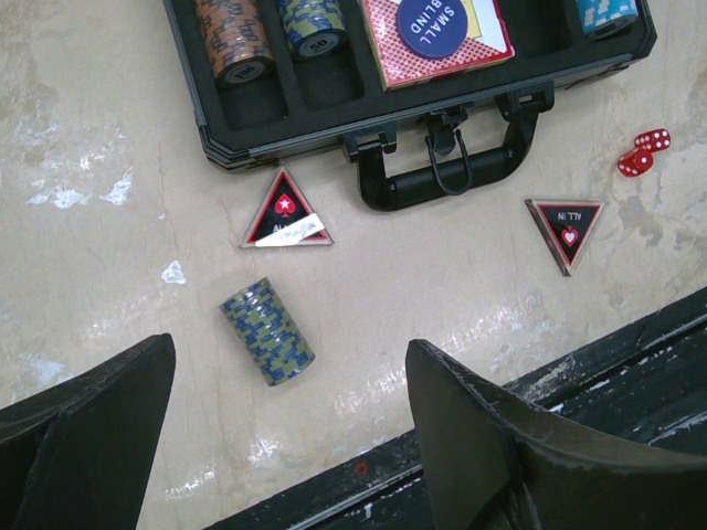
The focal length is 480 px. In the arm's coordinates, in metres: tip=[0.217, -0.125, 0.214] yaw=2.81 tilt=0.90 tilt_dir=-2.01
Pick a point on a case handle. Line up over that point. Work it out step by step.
Case handle: pixel (452, 177)
Spot straight below the gripper: (268, 318)
Error right in the image ≈ 0.134 m
Error up in the image ≈ 0.101 m
Image right, in the arm's axes = (cos(yaw), sin(yaw)) = (cos(2.81), sin(2.81)) = (-0.946, 0.326)
Image up, in the arm's axes = (-sin(yaw), cos(yaw)) = (-0.326, -0.946)
Move = error right × image right + error up × image up = 0.134 × (-0.946, 0.326) + 0.101 × (-0.326, -0.946) = (-0.160, -0.052) m
Target = tip + move = (0.217, -0.125) + (-0.160, -0.052) = (0.057, -0.177) m
Length of the move = √((-0.160)² + (-0.052)²) = 0.168 m
Lined up before the move (within 0.02 m)? 0.168 ≥ 0.02, so no
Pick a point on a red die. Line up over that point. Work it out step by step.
Red die: pixel (636, 160)
Spot straight below the gripper: (268, 318)
Error right in the image ≈ 0.299 m
Error up in the image ≈ 0.125 m
Image right, in the arm's axes = (cos(yaw), sin(yaw)) = (cos(2.81), sin(2.81)) = (-0.946, 0.326)
Image up, in the arm's axes = (-sin(yaw), cos(yaw)) = (-0.326, -0.946)
Move = error right × image right + error up × image up = 0.299 × (-0.946, 0.326) + 0.125 × (-0.326, -0.946) = (-0.324, -0.021) m
Target = tip + move = (0.217, -0.125) + (-0.324, -0.021) = (-0.107, -0.146) m
Length of the move = √((-0.324)² + (-0.021)²) = 0.325 m
Lined up before the move (within 0.02 m)? 0.325 ≥ 0.02, so no
